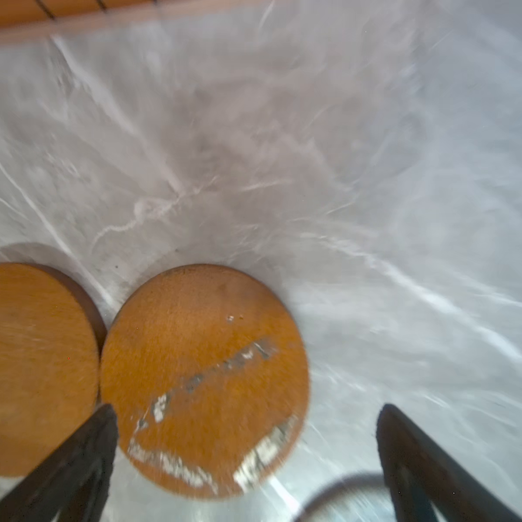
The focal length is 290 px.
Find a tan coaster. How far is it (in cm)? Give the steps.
Position in the image: (207, 385)
Opposite edges: (101, 381), (309, 381)
Apparent size = 309 - 101 = 208 px
Real size: about 10.7 cm
Distance = focal length * real size / apparent size = 290 * 10.7 / 208 = 14.9 cm
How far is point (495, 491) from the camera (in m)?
0.140
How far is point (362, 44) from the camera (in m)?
0.156
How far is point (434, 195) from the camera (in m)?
0.149
